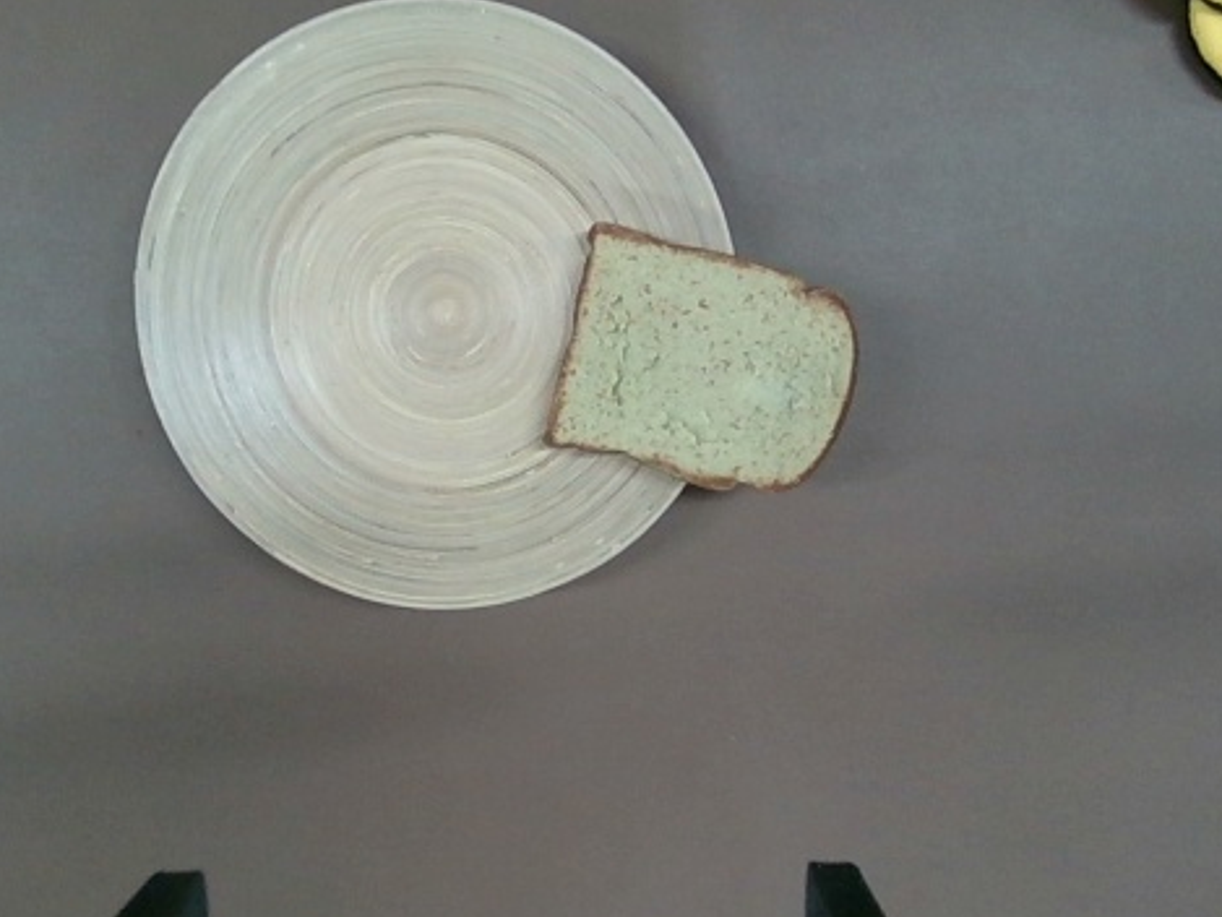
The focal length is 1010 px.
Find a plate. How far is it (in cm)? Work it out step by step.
Location: (379, 199)
Edges: (362, 595), (483, 0)
Size in pixels = √((483 − 362)² + (595 − 0)²) = 607 px
True size ≈ 30.6 cm
Depth = focal length × true size ÷ size in pixels = 1010 × 30.6 ÷ 607 = 50.9 cm
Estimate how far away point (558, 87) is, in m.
0.499
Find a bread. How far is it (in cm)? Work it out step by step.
Location: (710, 368)
Edges: (573, 333), (848, 405)
Size in pixels = √((848 − 573)² + (405 − 333)²) = 284 px
True size ≈ 14.2 cm
Depth = focal length × true size ÷ size in pixels = 1010 × 14.2 ÷ 284 = 50.5 cm
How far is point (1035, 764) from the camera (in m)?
0.593
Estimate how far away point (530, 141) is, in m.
0.515
